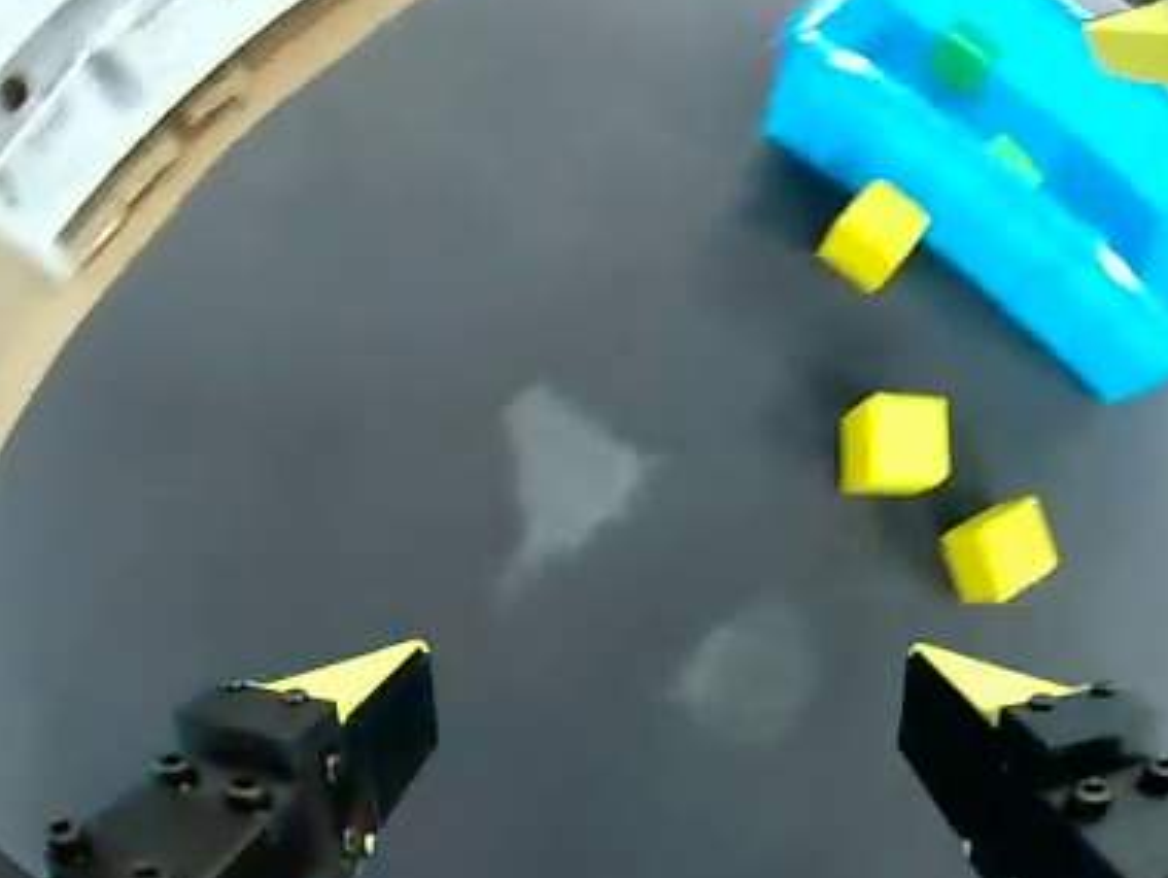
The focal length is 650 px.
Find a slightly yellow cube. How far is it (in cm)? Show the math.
Position in the image: (894, 437)
Edges: (896, 394), (896, 493)
Apparent span = 493 - 394 = 99 px
Real span ~ 3.6 cm
Depth = focal length * real span / apparent span = 650 * 3.6 / 99 = 23.6 cm
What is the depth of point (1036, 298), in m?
0.250
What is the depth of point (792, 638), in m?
0.233
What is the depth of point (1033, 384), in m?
0.269
